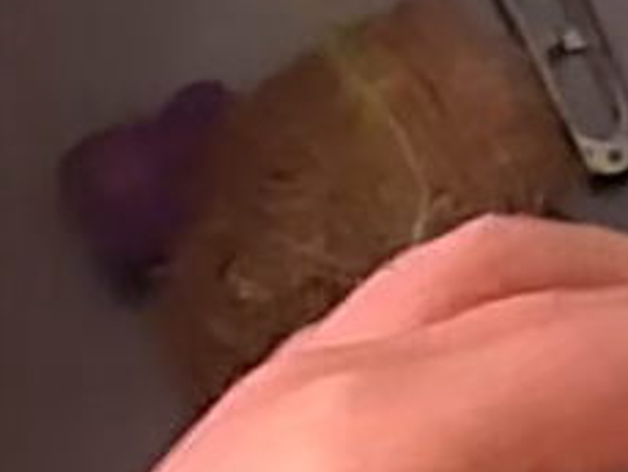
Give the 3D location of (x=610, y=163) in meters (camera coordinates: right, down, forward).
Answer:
(0.071, -0.018, 0.509)

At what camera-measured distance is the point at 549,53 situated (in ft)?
1.72

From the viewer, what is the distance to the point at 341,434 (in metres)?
0.23

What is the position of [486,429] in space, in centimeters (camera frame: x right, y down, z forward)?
(1.8, 2.0, 22.4)

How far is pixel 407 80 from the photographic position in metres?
0.44

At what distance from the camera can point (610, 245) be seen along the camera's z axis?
276 millimetres

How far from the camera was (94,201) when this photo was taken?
513 millimetres

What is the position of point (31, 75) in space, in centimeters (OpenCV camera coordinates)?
(-7.3, -4.2, 56.8)

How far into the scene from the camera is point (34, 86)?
56.7cm

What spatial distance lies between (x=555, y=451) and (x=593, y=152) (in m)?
0.29

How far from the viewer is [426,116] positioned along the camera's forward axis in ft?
1.44

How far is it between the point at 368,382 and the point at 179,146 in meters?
0.29

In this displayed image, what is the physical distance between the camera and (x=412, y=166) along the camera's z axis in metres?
0.43

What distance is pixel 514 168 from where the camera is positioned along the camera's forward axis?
0.45m
